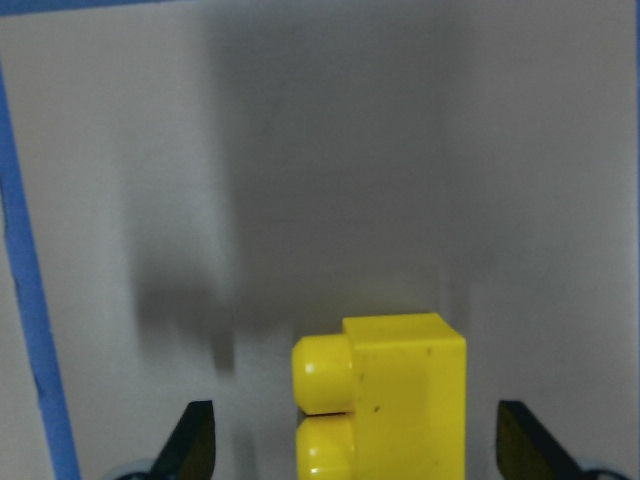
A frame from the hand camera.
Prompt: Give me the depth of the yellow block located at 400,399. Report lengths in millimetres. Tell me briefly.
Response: Estimated at 152mm.

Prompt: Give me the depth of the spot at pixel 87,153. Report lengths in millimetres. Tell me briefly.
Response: Estimated at 163mm.

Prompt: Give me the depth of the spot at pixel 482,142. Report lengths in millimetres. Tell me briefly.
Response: Estimated at 174mm.

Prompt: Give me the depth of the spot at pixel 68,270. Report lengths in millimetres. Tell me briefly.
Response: Estimated at 168mm.

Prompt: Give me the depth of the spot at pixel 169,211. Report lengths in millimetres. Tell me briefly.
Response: Estimated at 168mm.

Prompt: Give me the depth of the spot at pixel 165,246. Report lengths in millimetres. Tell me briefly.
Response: Estimated at 170mm.

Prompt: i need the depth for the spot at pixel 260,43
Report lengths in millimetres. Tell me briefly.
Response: Roughly 163mm.

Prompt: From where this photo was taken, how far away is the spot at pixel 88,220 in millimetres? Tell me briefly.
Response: I'd say 166mm.

